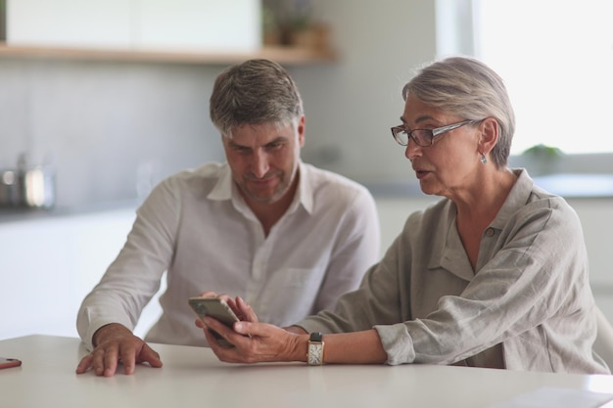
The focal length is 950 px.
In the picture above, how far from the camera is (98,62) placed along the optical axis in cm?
443

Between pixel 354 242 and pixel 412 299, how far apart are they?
38 cm

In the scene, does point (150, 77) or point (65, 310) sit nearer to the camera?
point (65, 310)

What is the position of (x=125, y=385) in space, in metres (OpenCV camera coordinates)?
(-0.31, 0.31, 1.63)

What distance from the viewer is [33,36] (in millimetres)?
3779

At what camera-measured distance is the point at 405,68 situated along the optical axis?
4.75 m

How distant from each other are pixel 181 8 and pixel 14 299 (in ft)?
5.20

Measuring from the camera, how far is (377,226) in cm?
251

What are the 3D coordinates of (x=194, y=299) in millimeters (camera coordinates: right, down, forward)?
(-197, 169, 1674)

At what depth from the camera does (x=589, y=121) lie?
4441 mm

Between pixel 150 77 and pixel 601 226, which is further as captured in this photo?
pixel 150 77

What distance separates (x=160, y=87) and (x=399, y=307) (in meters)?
2.84

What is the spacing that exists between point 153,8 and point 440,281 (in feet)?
8.47

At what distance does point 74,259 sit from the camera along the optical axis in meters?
3.70

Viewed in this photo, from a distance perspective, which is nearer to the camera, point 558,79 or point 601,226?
point 601,226

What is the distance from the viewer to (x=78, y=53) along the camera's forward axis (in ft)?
12.9

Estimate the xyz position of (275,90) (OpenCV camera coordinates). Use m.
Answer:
(-0.07, -0.27, 2.23)

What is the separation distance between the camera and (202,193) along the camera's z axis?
251 centimetres

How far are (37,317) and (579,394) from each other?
257 centimetres

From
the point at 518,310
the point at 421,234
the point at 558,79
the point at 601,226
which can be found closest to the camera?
the point at 518,310

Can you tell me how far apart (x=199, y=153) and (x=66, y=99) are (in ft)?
2.89

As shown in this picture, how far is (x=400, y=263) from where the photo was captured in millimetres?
2139

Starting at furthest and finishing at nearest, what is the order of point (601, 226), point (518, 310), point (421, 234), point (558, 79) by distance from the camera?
point (558, 79) → point (601, 226) → point (421, 234) → point (518, 310)
